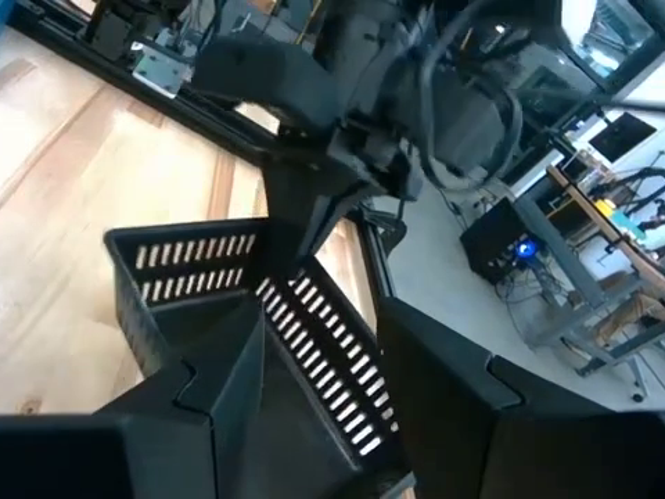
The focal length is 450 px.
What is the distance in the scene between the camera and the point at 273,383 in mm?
290

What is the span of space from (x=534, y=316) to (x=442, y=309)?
0.968 metres

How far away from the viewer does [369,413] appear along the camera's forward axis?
0.907 feet

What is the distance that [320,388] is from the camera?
295 mm

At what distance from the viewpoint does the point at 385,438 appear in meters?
0.270

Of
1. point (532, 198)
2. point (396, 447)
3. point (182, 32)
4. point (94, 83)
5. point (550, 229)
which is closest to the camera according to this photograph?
point (396, 447)

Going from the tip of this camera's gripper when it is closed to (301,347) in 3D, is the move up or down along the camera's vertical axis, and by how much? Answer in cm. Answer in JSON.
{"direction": "down", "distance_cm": 4.7}

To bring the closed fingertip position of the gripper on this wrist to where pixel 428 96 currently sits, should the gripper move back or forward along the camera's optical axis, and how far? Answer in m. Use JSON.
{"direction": "forward", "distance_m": 0.121}

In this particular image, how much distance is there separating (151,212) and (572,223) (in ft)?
12.214

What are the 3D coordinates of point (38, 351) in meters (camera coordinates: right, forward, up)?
(-0.165, 0.237, -0.057)

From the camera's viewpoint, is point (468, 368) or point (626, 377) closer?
point (468, 368)

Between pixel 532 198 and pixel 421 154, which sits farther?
pixel 532 198

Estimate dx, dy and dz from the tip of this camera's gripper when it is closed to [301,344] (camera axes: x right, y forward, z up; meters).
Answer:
(-0.021, 0.193, -0.045)

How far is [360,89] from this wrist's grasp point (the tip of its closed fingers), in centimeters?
16.3

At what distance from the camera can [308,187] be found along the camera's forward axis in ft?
0.823

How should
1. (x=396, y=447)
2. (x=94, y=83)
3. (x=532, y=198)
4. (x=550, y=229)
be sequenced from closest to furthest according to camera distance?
(x=396, y=447) → (x=94, y=83) → (x=550, y=229) → (x=532, y=198)

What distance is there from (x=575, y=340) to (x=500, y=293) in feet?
1.865

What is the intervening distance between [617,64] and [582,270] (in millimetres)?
2331

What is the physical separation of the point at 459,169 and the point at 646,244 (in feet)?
11.416

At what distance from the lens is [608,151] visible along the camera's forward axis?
12.250 ft

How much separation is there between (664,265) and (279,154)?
353.9cm

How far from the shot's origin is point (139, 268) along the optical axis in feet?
0.808

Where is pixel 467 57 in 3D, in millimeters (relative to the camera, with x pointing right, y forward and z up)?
(71, 245, 101)

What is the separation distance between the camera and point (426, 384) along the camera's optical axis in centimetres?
8.2

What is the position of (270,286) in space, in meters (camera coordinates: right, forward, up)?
(-0.043, 0.313, -0.026)

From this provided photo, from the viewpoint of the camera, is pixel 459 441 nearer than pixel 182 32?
Yes

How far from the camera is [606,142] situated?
147.34 inches
